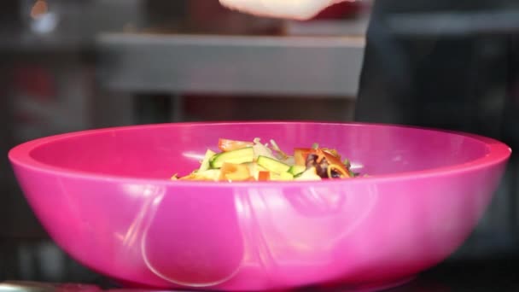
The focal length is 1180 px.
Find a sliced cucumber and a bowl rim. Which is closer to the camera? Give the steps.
Sliced cucumber: at (232, 157), depth ≈ 91.8 cm
Bowl rim: at (472, 165), depth ≈ 79.7 cm
Depths: 79.7 < 91.8
Closer to the camera: bowl rim
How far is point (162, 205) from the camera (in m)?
0.763
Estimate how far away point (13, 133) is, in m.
1.374
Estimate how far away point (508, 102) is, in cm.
106.6
